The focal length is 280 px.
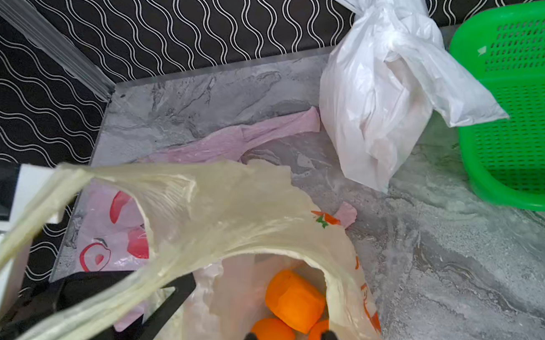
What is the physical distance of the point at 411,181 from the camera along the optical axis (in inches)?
16.31

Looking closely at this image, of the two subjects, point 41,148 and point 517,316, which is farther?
point 41,148

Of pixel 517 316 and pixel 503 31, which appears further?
pixel 503 31

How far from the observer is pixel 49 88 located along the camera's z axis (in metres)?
0.643

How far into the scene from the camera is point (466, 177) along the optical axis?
1.285 ft

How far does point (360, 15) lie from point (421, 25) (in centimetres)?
8.9

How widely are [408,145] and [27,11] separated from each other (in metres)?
0.736

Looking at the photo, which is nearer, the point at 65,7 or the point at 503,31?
the point at 503,31

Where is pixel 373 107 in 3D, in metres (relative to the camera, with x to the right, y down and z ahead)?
(0.122, -0.069, 0.332)

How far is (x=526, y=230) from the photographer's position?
341 millimetres

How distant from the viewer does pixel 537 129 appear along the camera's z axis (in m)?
0.389

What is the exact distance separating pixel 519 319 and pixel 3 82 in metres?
0.889

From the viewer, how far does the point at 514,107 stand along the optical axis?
0.412 m

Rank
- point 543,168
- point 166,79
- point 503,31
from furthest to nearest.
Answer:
point 166,79 > point 503,31 > point 543,168

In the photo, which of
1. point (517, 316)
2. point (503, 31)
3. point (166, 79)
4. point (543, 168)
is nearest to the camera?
point (517, 316)

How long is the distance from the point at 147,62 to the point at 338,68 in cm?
52.1

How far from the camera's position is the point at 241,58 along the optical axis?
0.656 metres

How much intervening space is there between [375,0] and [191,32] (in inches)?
15.76

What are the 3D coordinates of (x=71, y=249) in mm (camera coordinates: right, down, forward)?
(-378, 144, 551)

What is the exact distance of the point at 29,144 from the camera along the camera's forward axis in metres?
0.590

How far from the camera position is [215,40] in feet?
2.041

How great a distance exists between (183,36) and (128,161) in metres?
0.269

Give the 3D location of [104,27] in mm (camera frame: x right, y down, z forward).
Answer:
(-344, -271, 624)
